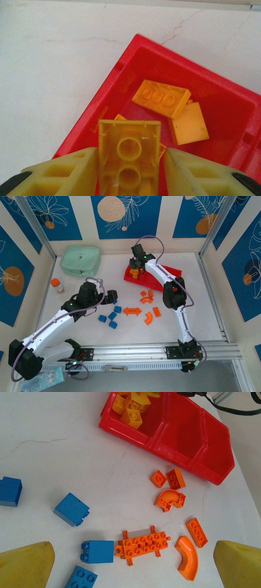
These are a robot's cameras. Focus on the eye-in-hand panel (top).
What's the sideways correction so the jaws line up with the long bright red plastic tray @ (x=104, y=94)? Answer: About 2.3 cm left, I think.
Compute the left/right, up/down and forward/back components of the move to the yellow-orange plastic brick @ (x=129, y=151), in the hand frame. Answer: Move the gripper 0.1 cm left, 0.7 cm up and 0.4 cm back.
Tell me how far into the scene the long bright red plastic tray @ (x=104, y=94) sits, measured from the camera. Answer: Somewhere near 13.1 cm.
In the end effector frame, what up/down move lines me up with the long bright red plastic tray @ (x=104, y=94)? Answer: Approximately 1.6 cm up.
